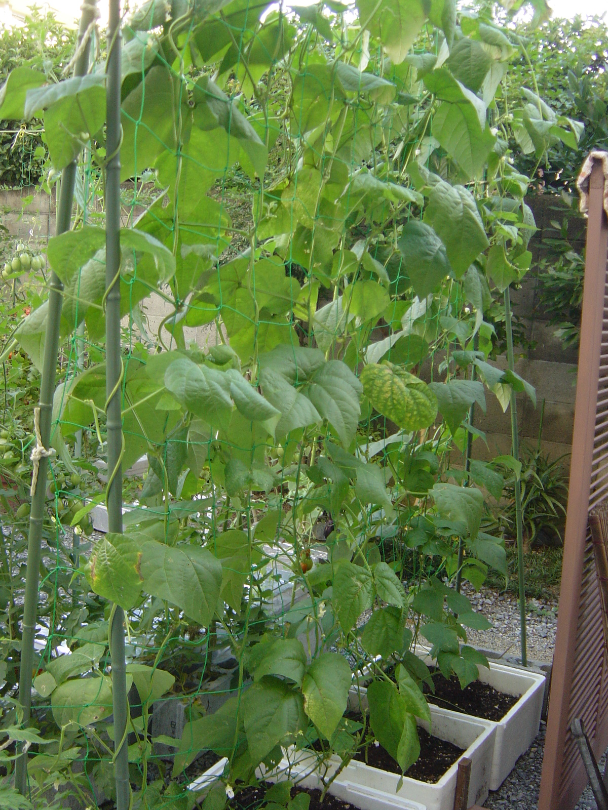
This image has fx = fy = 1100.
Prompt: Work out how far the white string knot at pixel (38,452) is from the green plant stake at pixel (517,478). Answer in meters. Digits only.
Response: 1.26

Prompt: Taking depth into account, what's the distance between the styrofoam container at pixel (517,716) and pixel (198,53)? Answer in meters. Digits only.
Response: 1.67

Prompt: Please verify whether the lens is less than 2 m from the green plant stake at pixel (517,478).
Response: Nope.

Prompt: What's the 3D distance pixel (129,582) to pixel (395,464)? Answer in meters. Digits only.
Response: 0.95

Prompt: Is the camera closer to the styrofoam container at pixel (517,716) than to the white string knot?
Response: Nope.

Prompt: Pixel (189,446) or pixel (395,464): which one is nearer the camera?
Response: pixel (189,446)

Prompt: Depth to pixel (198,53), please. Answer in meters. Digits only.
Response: 1.81

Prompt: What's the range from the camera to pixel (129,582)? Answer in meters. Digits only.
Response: 1.67

